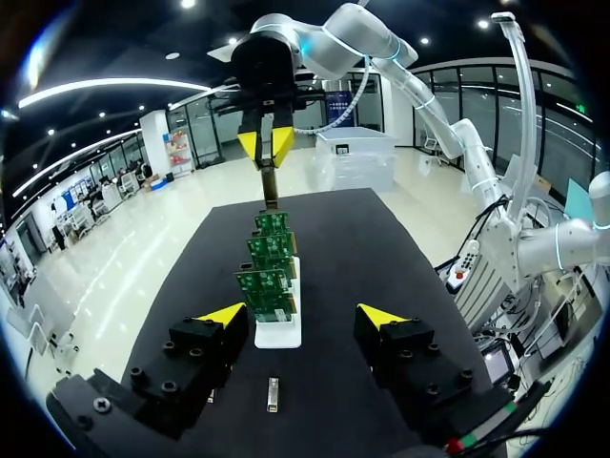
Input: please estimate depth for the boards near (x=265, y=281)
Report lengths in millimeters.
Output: 250 millimeters.
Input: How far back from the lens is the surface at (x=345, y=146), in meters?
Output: 2.250 meters.
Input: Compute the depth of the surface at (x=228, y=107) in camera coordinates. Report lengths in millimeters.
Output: 204 millimeters.
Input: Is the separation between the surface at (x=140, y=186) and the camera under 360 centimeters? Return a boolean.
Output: False
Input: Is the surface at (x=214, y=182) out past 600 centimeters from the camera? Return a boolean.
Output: False
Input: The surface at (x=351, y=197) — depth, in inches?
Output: 30.0 inches.
